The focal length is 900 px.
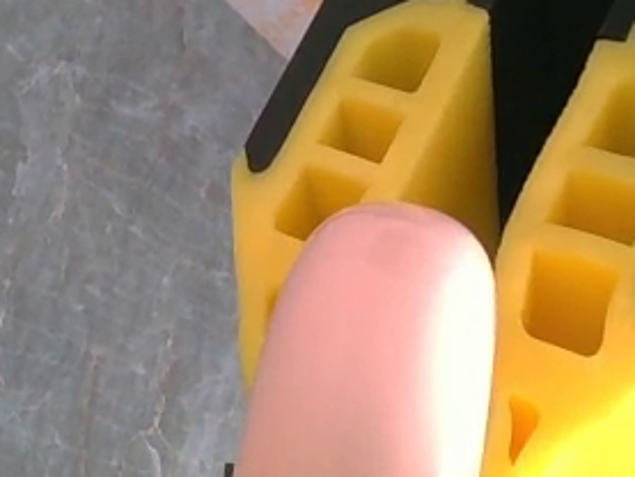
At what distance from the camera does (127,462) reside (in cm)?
41.8

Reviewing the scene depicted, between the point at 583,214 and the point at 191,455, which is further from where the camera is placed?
the point at 191,455

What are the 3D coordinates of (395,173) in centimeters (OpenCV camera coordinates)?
(1.0, -0.9, 11.7)

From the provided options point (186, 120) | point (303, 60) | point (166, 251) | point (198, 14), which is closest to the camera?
point (303, 60)

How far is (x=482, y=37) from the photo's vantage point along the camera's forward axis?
0.409 feet

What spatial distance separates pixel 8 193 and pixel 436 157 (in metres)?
0.352

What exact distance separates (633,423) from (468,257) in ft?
0.120

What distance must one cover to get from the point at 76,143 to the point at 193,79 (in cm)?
11.2

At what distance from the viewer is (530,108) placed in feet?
0.490

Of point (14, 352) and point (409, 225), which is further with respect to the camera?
point (14, 352)

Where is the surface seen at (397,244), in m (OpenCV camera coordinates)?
(0.007, 0.000, 0.076)

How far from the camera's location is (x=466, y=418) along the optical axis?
0.240ft

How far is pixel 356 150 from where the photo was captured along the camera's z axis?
129mm

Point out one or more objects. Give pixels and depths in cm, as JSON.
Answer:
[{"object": "case", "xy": [367, 452], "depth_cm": 7.0}]

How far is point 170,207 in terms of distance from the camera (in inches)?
19.82

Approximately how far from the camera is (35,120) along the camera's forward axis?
46.4cm

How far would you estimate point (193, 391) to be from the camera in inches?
18.14
